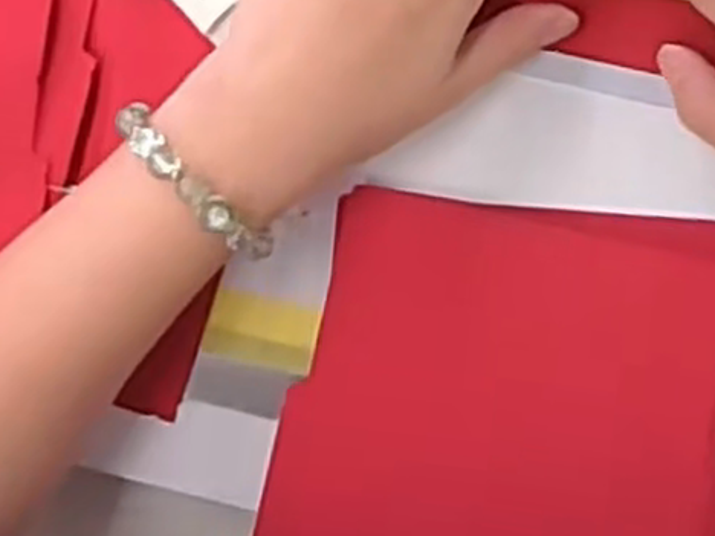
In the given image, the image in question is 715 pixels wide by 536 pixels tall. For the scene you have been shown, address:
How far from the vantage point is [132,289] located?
360 millimetres

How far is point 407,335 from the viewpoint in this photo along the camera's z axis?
398 millimetres

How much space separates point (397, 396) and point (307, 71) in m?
0.122

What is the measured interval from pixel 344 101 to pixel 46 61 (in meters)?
0.116

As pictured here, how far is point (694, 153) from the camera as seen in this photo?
15.73 inches

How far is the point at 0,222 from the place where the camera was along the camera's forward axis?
1.291 feet

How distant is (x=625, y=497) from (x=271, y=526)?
124 millimetres

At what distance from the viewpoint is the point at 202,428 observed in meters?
0.421

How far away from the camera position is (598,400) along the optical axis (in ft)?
1.302

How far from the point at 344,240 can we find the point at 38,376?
0.112 meters

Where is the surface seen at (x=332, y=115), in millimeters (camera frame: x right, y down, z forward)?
(-8, -47, 349)

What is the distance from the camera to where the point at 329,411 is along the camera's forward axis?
40.0 cm

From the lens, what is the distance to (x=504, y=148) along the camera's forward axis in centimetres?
40.2

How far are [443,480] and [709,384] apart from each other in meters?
0.098

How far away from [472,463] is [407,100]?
131mm

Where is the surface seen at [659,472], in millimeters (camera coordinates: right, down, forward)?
(104, 70, 394)

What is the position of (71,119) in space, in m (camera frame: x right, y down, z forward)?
(-0.100, -0.052, 0.397)

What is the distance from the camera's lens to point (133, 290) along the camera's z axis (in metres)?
0.361
